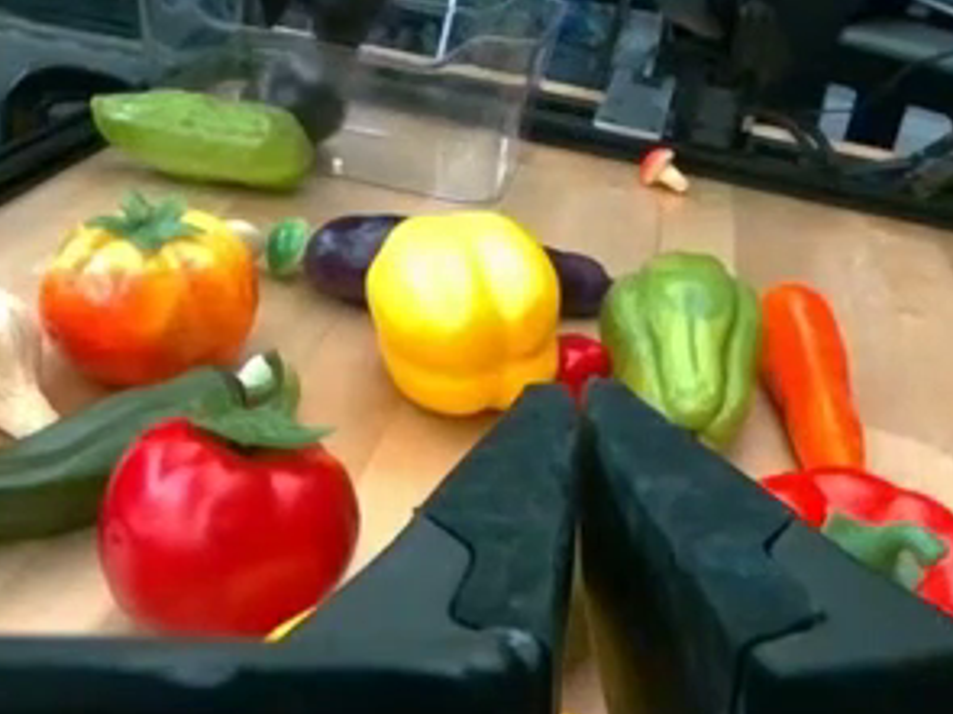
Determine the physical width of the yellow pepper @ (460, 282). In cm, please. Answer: about 7.2 cm
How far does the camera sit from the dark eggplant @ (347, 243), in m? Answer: about 0.489 m
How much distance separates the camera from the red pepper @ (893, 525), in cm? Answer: about 27.3 cm
